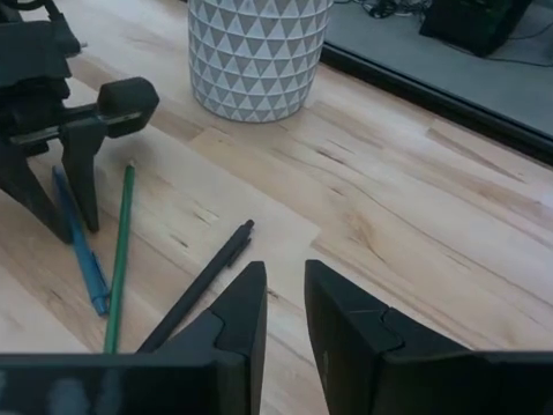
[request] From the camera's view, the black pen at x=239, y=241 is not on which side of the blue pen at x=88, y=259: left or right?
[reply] Left
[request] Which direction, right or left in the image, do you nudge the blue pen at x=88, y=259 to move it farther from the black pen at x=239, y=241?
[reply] Left
